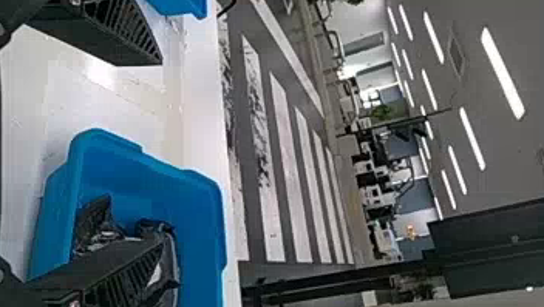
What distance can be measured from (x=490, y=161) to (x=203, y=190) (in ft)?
20.728

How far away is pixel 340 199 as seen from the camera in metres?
6.744

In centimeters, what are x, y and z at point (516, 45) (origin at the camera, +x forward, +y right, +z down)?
(359.2, 271.0, -119.8)

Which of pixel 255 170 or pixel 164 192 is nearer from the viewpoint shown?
pixel 164 192

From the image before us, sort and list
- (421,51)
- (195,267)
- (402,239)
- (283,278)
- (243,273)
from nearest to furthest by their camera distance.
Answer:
(195,267), (243,273), (283,278), (421,51), (402,239)

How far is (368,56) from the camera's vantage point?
23.623ft

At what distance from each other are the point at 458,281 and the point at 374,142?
6.628m

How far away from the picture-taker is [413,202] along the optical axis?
26.951 ft

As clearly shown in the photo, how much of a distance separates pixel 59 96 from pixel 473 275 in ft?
5.317

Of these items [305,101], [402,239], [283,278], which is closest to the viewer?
[283,278]

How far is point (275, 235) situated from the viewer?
2.919 metres

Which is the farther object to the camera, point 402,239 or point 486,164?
point 402,239

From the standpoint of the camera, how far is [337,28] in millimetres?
7308

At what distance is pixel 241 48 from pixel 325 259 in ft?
9.153

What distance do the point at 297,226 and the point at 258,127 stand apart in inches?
45.83

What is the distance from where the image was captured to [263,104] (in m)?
3.526

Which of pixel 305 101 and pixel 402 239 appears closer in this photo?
pixel 305 101

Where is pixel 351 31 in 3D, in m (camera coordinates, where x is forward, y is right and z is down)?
(7.227, 1.738, -2.663)

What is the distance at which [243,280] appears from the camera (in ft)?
7.226

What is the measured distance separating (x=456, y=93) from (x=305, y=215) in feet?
14.296

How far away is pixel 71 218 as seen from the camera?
0.279 m

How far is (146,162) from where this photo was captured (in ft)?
1.204

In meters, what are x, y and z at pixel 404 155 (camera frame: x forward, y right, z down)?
(7.737, 3.089, 0.036)
